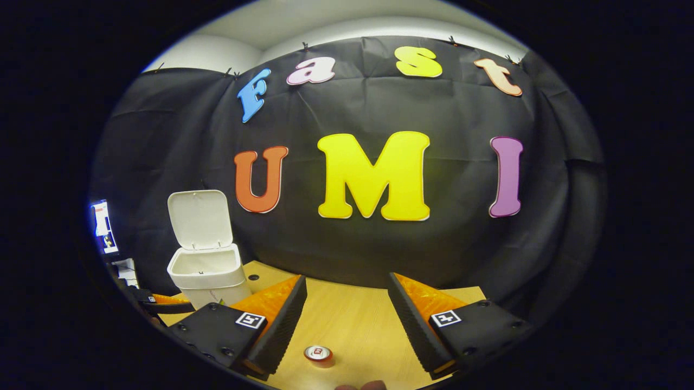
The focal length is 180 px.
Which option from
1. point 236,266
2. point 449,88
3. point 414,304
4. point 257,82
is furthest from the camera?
point 257,82

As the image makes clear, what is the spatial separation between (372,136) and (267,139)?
1.335 ft

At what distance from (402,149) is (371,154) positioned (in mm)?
97

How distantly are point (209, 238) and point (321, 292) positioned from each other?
46.8 cm

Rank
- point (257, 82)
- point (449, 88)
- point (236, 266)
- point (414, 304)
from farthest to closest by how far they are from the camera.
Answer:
point (257, 82)
point (449, 88)
point (236, 266)
point (414, 304)

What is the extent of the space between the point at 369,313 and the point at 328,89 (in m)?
0.93

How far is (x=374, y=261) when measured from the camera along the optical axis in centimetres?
55.9

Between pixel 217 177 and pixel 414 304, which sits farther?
pixel 217 177

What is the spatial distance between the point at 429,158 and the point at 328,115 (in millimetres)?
378

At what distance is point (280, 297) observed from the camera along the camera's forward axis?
0.10 metres

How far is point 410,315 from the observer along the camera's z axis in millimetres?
80

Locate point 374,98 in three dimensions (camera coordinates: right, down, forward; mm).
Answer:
(96, -410, 513)

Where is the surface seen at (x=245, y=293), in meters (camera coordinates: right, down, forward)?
(-0.236, 0.244, 0.293)

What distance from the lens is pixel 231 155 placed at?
2.143ft

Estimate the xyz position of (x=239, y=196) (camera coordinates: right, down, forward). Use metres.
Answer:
(-0.463, -0.015, 0.641)

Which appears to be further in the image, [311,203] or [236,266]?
[311,203]

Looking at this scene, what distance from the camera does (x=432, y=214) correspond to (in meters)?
0.47

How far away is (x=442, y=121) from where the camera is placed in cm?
45.3

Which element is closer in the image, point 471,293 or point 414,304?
point 414,304

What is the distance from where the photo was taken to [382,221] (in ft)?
1.70

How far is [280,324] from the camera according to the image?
0.07 meters

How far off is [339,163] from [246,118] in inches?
21.90

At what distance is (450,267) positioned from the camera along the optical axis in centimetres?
50.0
